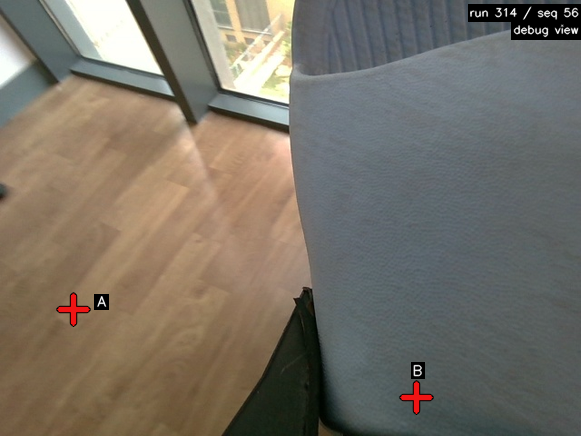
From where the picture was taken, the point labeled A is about 89.0 cm away.
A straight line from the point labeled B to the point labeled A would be 101.5 cm long.
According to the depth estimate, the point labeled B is 6.2 cm from the camera.
